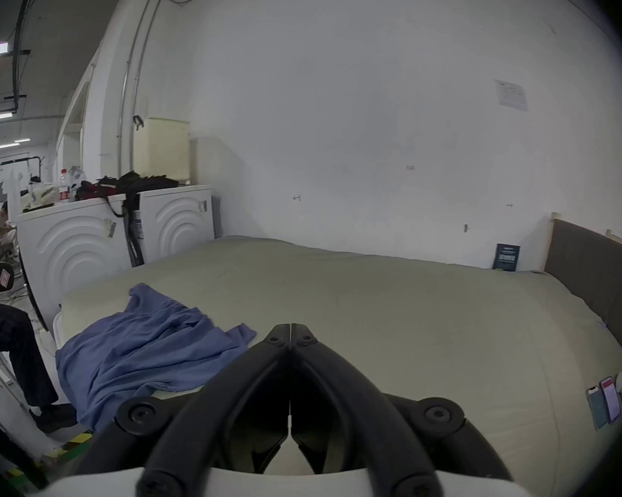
1. Guess how far the spot at pixel 347,384 is from the lens.
(A) 6.5 centimeters
(B) 3.9 centimeters
A
2. Guess how far the spot at pixel 263,162 is from the lens.
(A) 130.1 centimeters
(B) 235.8 centimeters
(C) 71.8 centimeters
A
3. Guess how far the spot at pixel 304,111 is from the lens.
(A) 369.4 centimeters
(B) 111.4 centimeters
(C) 202.9 centimeters
B
4. Guess how far the spot at pixel 351,80 is from the lens.
(A) 96.5 centimeters
(B) 171.1 centimeters
A
5. Guess how far the spot at pixel 407,190 is from the lens.
(A) 55.1 centimeters
(B) 200.5 centimeters
(C) 105.1 centimeters
(D) 28.9 centimeters
C
6. Guess how far the spot at pixel 158,147 is from the lens.
(A) 109.4 centimeters
(B) 53.6 centimeters
A
7. How far is the spot at pixel 370,331 from me, looking through this camera?
(A) 94.7 centimeters
(B) 51.0 centimeters
B
8. how far the spot at pixel 370,331 from the spot at pixel 304,111
(A) 120.0 centimeters
(B) 252.4 centimeters
(C) 530.7 centimeters
A
